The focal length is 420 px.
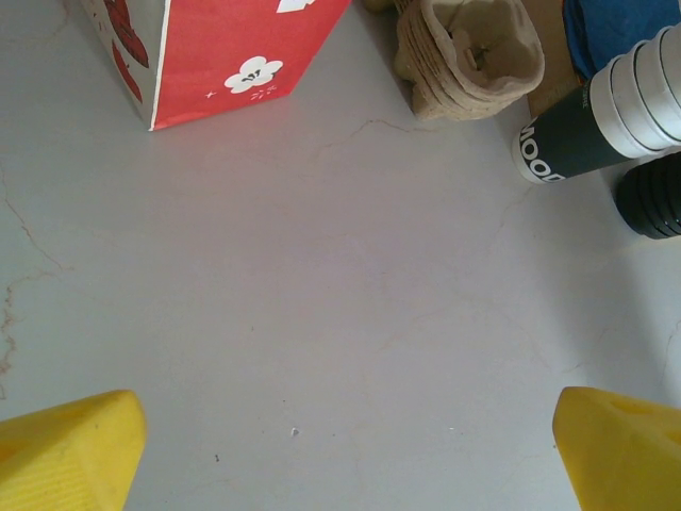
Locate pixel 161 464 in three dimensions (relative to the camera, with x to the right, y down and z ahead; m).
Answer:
(-0.101, 0.118, 0.233)

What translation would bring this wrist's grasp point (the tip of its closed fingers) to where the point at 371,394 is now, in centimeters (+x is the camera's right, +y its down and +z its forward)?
(2.0, 6.5, 20.6)

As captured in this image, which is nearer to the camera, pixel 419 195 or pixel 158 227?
pixel 158 227

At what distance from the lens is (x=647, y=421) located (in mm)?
73

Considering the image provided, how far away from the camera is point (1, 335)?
21.4cm

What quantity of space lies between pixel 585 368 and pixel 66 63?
1.609ft

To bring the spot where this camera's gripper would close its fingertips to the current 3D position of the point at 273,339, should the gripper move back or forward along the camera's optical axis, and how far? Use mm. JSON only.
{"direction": "forward", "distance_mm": 183}

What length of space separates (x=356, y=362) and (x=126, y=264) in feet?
0.540

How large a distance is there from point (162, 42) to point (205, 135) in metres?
0.098

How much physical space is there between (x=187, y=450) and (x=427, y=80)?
304 millimetres

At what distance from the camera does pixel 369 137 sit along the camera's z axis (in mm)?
347

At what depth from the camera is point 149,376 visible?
0.787 feet

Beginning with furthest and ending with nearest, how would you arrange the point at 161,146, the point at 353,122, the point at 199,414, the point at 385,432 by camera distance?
the point at 353,122, the point at 385,432, the point at 161,146, the point at 199,414

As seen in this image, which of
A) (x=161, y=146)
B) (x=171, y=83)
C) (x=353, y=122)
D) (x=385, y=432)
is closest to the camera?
(x=171, y=83)

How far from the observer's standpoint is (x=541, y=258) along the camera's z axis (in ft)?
1.340

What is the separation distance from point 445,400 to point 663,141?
261 mm

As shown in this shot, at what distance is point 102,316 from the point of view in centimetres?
23.6

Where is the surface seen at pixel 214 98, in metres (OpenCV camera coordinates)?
(-0.078, -0.096, 0.256)

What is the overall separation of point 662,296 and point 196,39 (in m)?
0.555

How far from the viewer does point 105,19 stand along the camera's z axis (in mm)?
236

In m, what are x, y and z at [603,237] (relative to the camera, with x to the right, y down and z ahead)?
(0.292, -0.019, 0.461)

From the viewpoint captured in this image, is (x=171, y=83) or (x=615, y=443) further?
(x=171, y=83)

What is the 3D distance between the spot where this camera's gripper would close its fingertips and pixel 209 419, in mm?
187

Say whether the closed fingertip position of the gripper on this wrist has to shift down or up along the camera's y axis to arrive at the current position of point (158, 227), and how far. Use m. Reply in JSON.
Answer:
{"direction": "up", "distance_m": 0.052}

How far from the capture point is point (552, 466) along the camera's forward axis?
0.359 meters

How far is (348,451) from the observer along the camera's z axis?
11.14 inches
